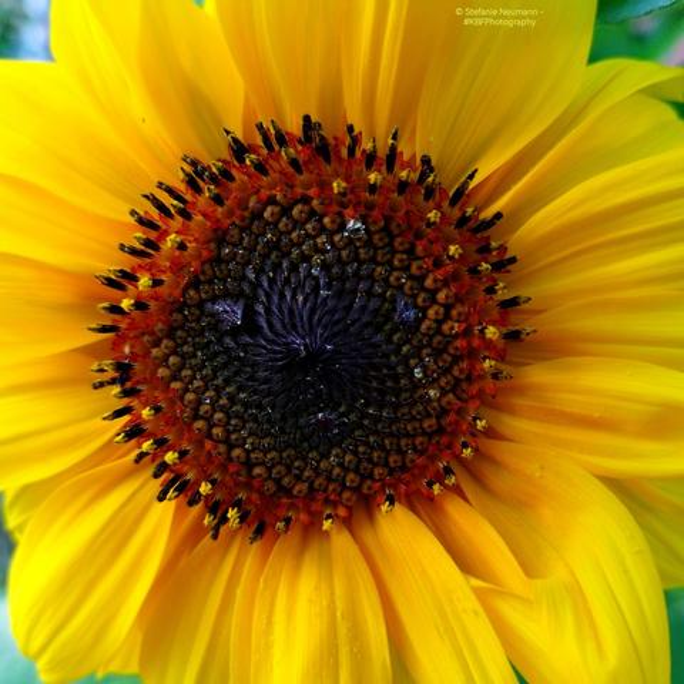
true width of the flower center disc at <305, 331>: 6.0 centimeters.
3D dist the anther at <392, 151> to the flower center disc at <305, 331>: 2.7 centimeters.
